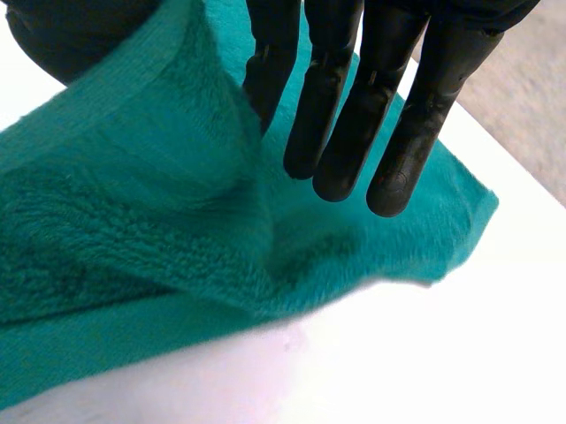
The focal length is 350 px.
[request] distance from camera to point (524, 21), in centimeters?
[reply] 47.9 centimeters
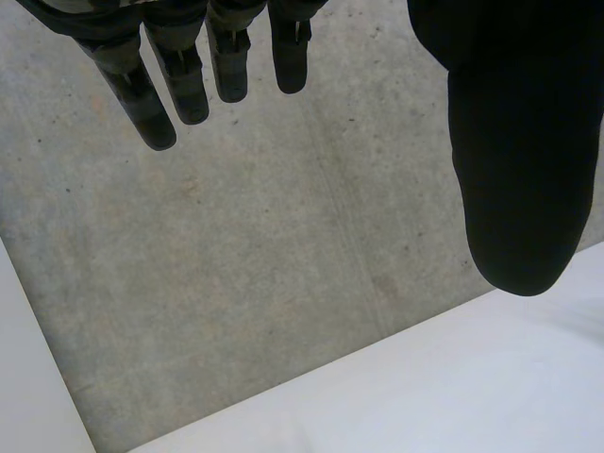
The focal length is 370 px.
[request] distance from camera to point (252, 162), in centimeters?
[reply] 68.1 centimeters
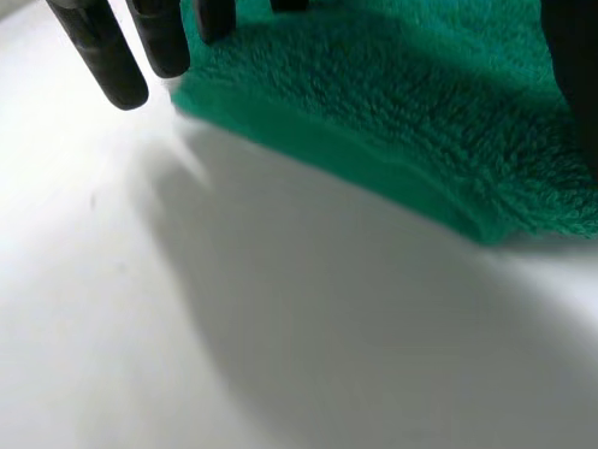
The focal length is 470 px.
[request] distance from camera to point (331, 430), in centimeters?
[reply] 26.5 centimeters
